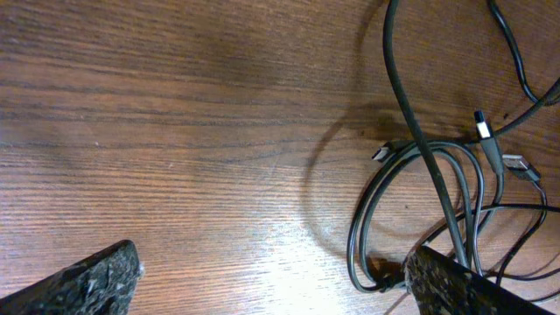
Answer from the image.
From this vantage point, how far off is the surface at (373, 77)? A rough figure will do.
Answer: roughly 15 centimetres
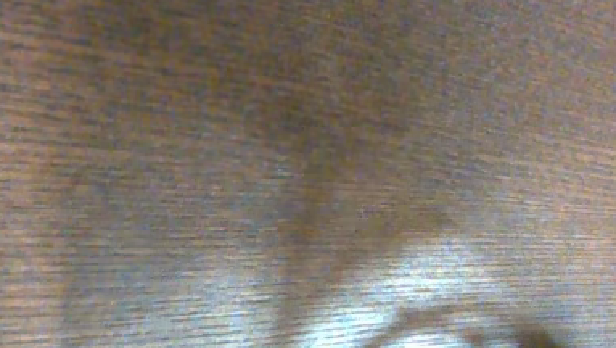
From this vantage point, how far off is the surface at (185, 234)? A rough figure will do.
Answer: roughly 11 centimetres
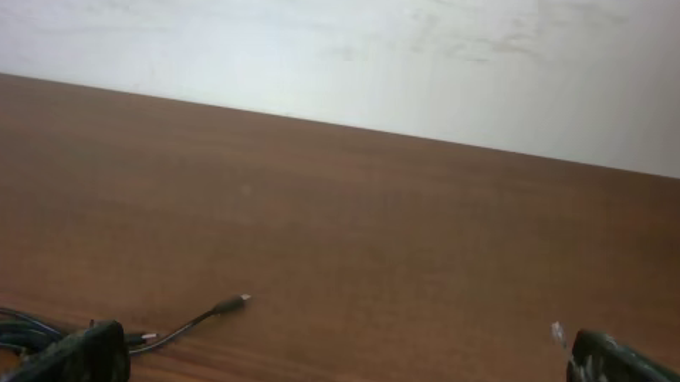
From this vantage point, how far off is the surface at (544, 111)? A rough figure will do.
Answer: roughly 58 centimetres
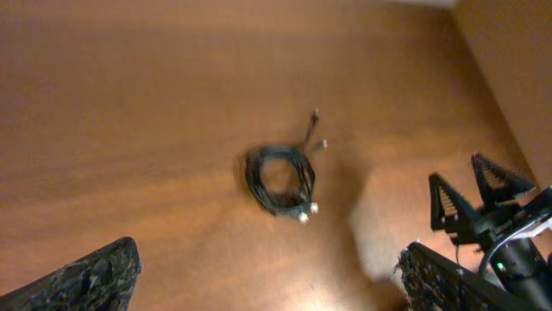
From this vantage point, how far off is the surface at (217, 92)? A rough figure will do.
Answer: roughly 49 centimetres
